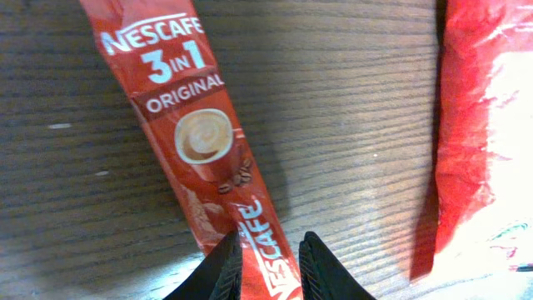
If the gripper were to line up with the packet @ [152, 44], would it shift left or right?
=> left
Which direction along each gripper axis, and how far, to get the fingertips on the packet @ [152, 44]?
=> left 31 mm, then up 66 mm, then forward 7 mm
